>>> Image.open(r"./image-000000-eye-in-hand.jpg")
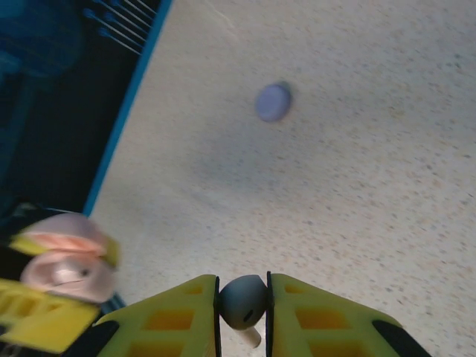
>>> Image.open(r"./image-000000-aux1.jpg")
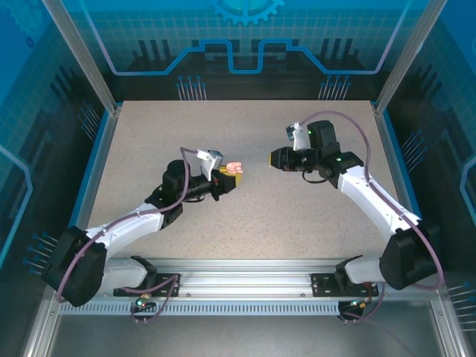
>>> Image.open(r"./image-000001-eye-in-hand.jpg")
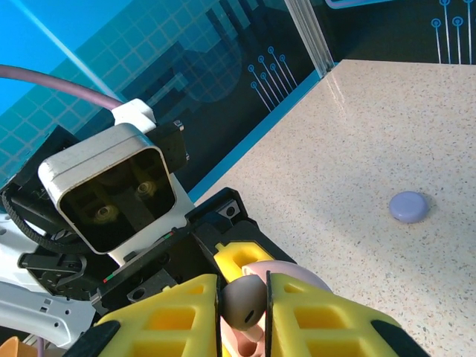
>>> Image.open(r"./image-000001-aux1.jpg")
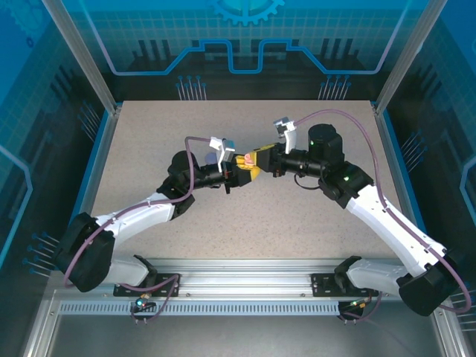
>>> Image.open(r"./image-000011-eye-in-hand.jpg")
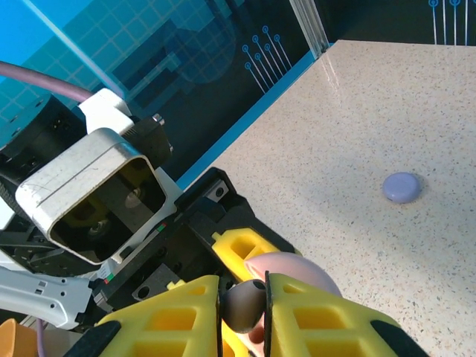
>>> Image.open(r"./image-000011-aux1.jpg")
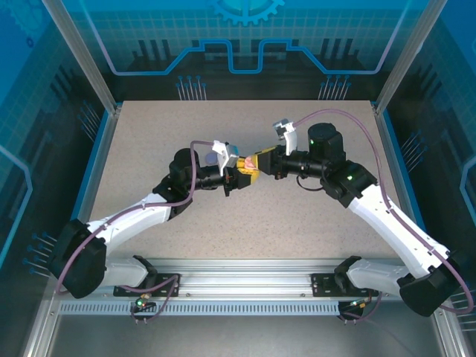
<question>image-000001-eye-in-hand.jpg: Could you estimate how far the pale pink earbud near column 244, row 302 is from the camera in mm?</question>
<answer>81 millimetres</answer>
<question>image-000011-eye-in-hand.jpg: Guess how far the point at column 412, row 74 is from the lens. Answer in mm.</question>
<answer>565 millimetres</answer>
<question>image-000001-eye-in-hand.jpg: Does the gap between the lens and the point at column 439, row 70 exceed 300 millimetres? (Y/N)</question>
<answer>Y</answer>
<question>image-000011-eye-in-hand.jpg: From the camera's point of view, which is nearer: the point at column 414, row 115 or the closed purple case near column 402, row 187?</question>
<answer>the closed purple case near column 402, row 187</answer>
